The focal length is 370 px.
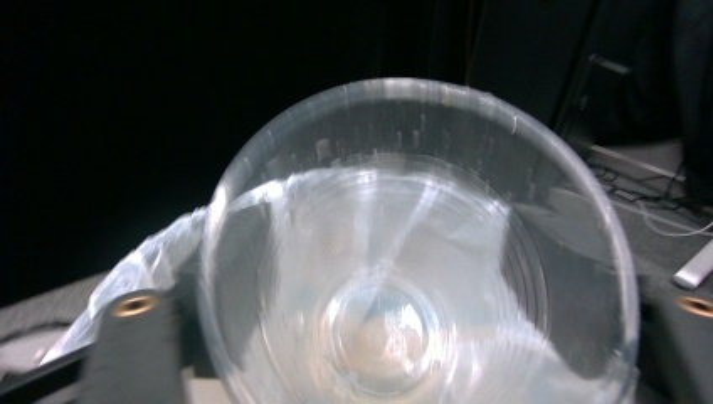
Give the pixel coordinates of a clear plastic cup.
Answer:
(404,253)

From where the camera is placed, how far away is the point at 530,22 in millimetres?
1290

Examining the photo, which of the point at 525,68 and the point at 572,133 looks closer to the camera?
the point at 525,68

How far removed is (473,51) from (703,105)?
3.558 feet

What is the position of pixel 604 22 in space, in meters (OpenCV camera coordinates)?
(0.857, -0.616, 1.250)

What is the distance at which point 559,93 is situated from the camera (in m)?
1.381

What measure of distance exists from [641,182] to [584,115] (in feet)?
2.320

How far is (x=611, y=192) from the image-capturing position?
182.6 centimetres

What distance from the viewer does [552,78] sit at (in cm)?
135.9

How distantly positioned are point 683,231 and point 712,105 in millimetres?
551

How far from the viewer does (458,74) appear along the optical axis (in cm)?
147.6

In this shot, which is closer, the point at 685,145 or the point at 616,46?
the point at 616,46

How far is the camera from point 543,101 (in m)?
1.415

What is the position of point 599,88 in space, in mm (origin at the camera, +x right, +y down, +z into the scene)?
(950, -441, 1414)

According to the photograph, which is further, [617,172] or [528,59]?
[617,172]

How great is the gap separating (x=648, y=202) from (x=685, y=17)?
0.808 meters

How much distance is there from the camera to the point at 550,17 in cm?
126.3

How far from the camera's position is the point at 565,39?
4.193ft
